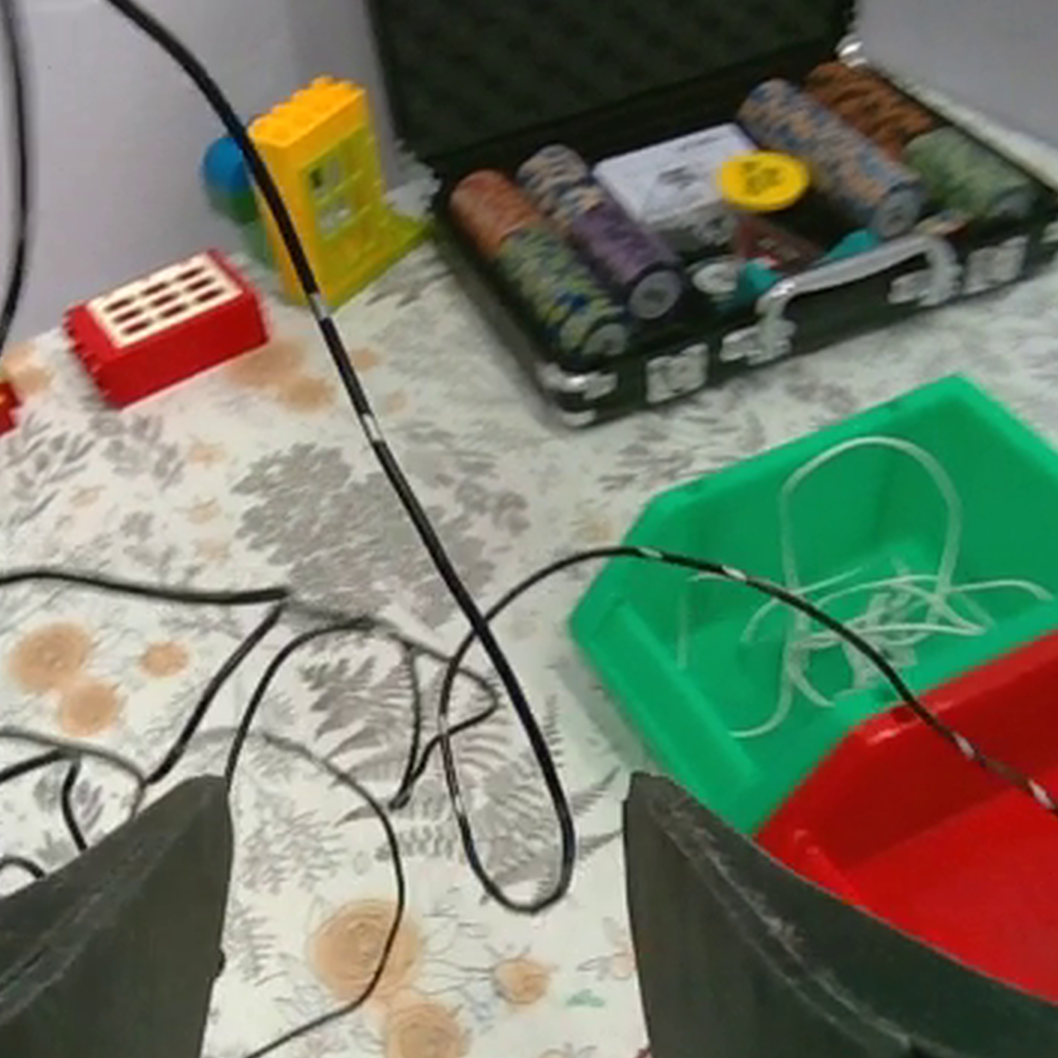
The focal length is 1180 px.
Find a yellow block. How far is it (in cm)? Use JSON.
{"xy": [319, 163], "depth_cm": 62.3}
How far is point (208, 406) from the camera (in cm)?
64.0
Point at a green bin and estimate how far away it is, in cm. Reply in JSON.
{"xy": [675, 597], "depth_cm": 46.6}
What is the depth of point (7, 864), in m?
0.466
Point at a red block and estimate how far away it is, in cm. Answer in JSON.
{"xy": [166, 325], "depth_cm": 63.7}
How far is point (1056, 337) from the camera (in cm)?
59.0
